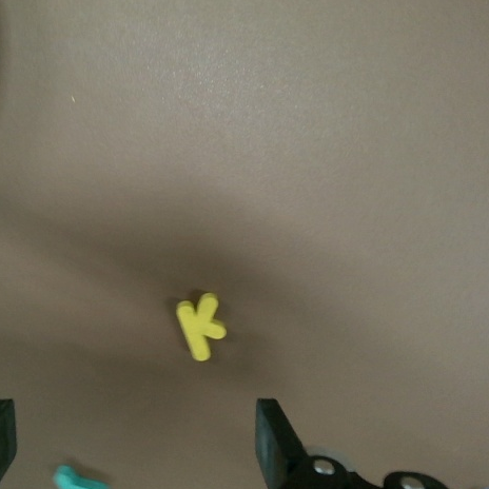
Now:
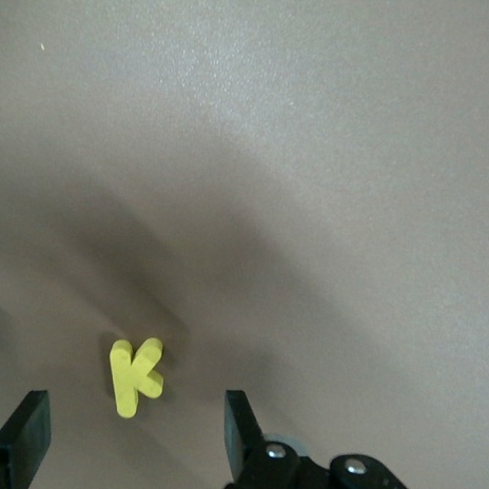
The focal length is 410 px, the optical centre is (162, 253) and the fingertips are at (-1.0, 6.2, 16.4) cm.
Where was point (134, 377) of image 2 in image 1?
[200, 326]
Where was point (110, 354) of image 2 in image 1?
[176, 312]
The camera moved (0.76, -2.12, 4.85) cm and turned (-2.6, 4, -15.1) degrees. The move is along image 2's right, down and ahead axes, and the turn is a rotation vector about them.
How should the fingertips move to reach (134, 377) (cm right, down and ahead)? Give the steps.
Match in image 1: (200, 326)
Lens distortion: small
With the camera's turn undone = (200, 326) rotated by (2.6, -4, 15.1) degrees = (154, 311)
Disparity in y = 311 − 377 = -66 px
Pixels from centre = 311 − 253 = 58 px
Depth = (focal length × move down − pixels from centre × move ahead) / disparity = (410 × (-2.12) − 58 × 4.85) / (-66) = (-869.2 − 281.3) / (-66) = -1150.5 / (-66) = 17.4 cm
Right of the camera = (x − centre x) × depth / focal length = (134 − 162) × 17.4 / 410 = -1.2 cm
Down from the camera = (y − centre y) × depth / focal length = (377 − 253) × 17.4 / 410 = 5.3 cm
From the fingertips = (right, down, depth) − fingertips = (-1.2, 5.3, 17.4) − (-1.0, 6.2, 16.4) = (-0.2, -0.9, 1.0) cm
Would closing now pinch that exact spot? maybe
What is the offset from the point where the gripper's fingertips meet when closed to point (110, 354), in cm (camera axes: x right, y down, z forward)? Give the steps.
Match in image 1: (176, 312)
Lens distortion: small
With the camera's turn undone = (176, 312) rotated by (2.6, -4, 15.1) degrees = (134, 291)
Disparity in y = 291 − 354 = -63 px
Pixels from centre = 291 − 253 = 38 px
Depth = (focal length × move down − pixels from centre × move ahead) / disparity = (410 × (-2.12) − 38 × 4.85) / (-63) = (-869.2 − 184.3) / (-63) = -1053.5 / (-63) = 16.7 cm
Right of the camera = (x − centre x) × depth / focal length = (110 − 162) × 16.7 / 410 = -2.1 cm
Down from the camera = (y − centre y) × depth / focal length = (354 − 253) × 16.7 / 410 = 4.1 cm
From the fingertips = (right, down, depth) − fingertips = (-2.1, 4.1, 16.7) − (-1.0, 6.2, 16.4) = (-1.1, -2.1, 0.3) cm
Would closing now pinch that exact spot? no
